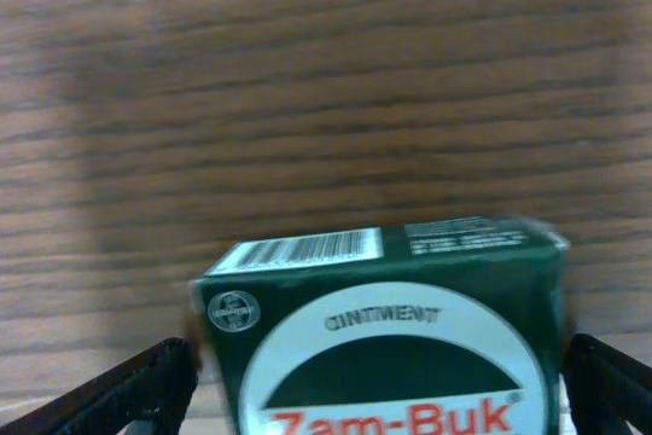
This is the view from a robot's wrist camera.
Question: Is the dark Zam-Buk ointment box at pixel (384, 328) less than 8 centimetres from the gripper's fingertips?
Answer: Yep.

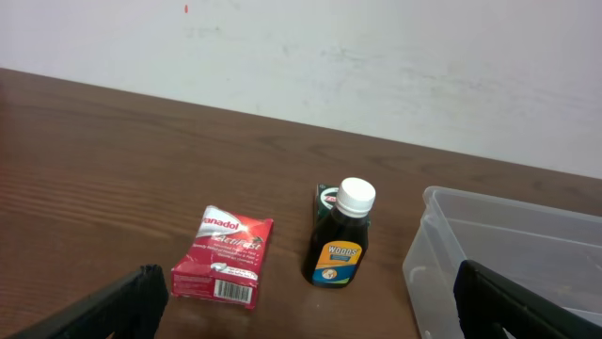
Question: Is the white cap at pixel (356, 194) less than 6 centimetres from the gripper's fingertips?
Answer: Nope.

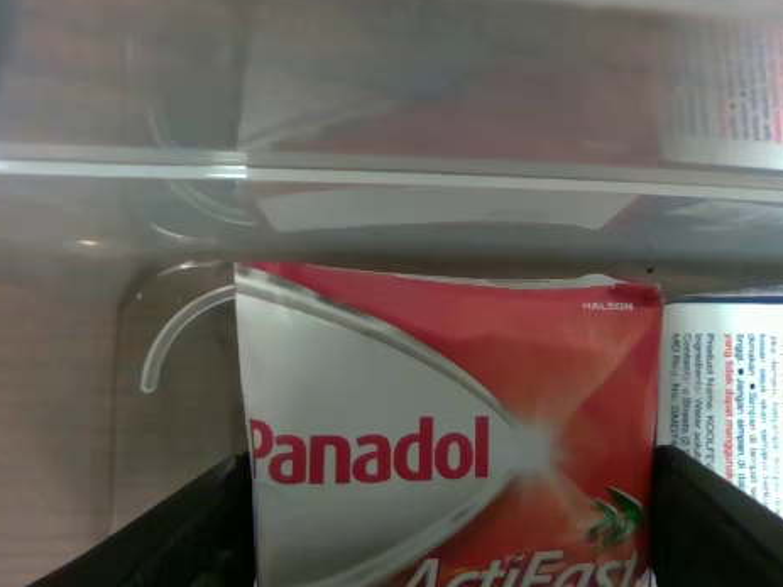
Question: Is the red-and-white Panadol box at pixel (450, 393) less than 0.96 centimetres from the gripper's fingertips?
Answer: Nope.

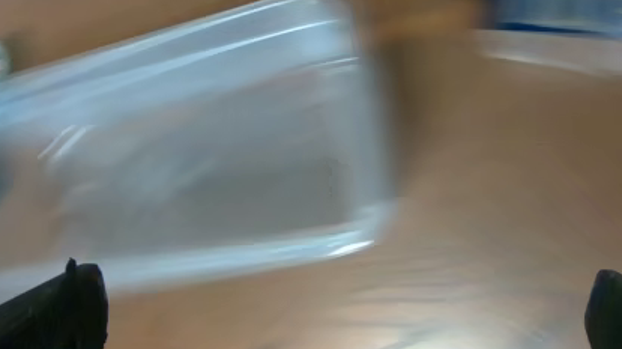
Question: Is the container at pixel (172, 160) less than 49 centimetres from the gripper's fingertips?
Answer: Yep.

